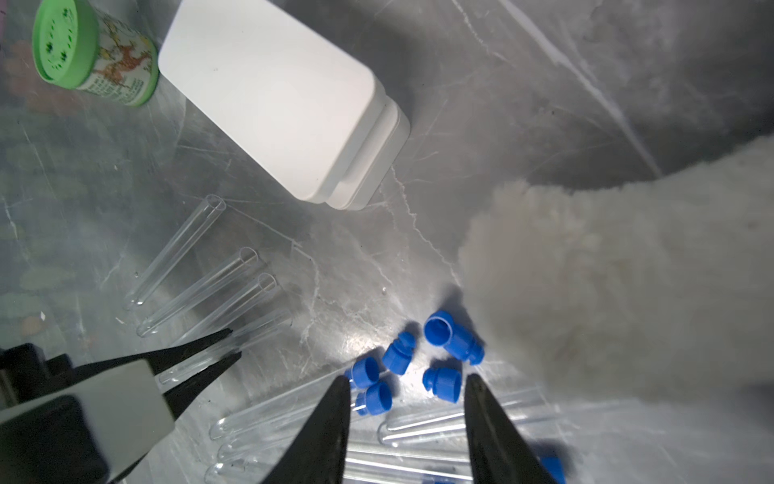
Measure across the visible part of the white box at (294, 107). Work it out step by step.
Physical span ≈ 14.8 cm
Edges: (171, 24), (387, 169)
Span in pixels = √((387 − 171)² + (169 − 24)²) = 260 px
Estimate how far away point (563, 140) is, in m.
0.141
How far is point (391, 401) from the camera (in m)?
0.171
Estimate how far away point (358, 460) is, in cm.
18.1
